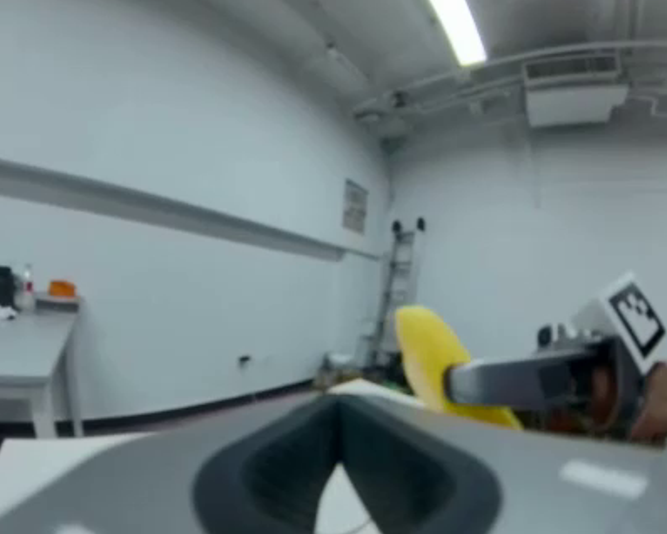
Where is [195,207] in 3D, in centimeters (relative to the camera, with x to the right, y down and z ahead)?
(-92.8, -40.2, 157.0)

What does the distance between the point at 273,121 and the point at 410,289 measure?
2.42 meters

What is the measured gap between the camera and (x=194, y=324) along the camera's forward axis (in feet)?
5.39

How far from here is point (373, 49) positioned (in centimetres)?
207.2

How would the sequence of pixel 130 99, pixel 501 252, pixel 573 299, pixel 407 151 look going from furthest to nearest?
pixel 407 151
pixel 501 252
pixel 573 299
pixel 130 99

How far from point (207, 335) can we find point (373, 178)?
2680 mm

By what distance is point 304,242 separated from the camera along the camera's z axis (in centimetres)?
243.7

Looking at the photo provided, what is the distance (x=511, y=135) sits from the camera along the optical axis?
8.110ft

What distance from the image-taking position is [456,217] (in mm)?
2883

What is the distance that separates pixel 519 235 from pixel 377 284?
6.190ft

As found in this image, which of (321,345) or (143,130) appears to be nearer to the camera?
(143,130)

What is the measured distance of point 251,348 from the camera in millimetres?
2011

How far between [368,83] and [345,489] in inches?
115.81

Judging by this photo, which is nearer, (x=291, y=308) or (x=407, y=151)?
(x=291, y=308)

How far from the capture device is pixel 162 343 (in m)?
1.47

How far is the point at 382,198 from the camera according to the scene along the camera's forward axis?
3410 mm

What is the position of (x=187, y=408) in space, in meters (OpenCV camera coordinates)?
(-1.077, 1.042, 1.576)

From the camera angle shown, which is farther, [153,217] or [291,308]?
[291,308]

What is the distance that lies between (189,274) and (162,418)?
1.05 meters

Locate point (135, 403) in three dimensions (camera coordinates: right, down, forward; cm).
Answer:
(-130.5, 89.7, 130.2)

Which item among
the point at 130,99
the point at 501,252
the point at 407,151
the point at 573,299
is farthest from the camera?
the point at 407,151

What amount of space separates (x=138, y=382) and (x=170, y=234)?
1.00m

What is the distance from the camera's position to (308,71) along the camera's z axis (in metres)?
2.23
